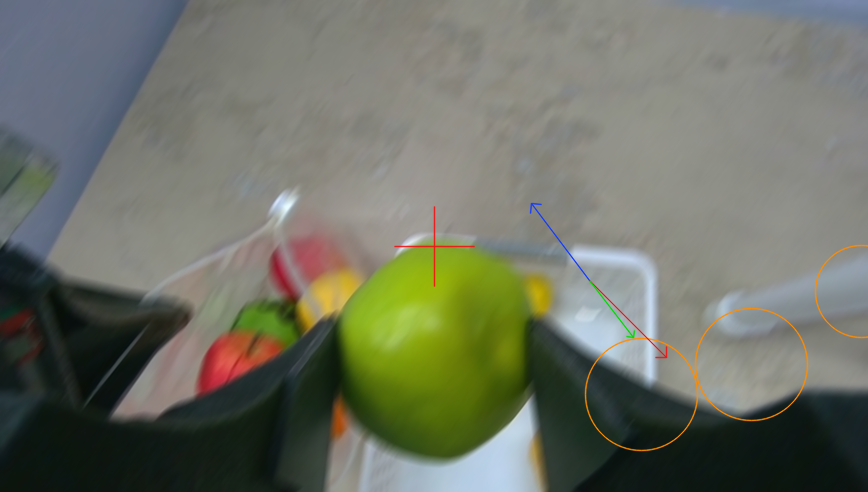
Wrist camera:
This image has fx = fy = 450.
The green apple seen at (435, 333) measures 5.7 cm across.
